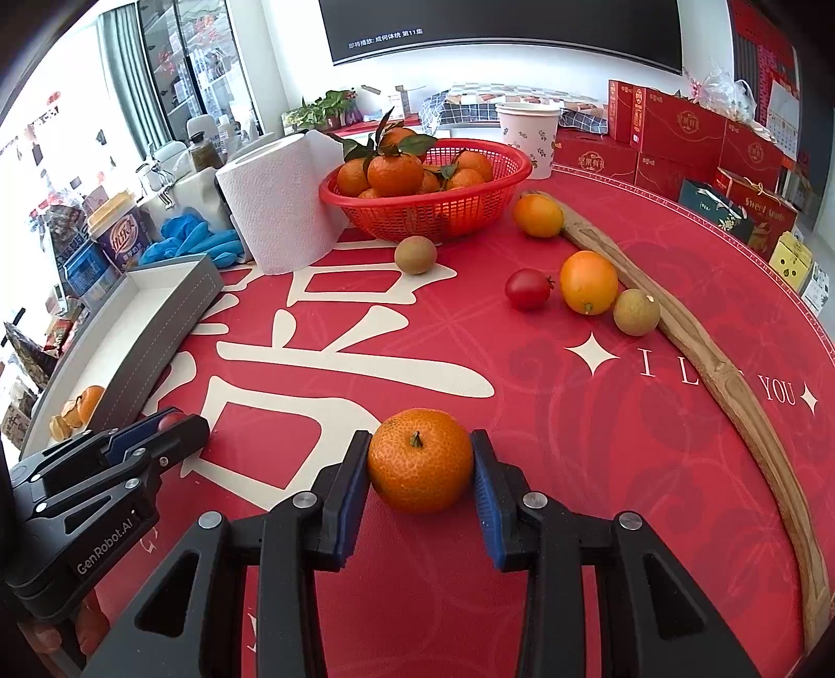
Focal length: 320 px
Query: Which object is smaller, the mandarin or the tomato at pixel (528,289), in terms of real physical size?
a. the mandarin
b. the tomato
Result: b
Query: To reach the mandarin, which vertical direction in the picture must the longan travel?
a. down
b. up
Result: a
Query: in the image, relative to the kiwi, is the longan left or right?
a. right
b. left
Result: a
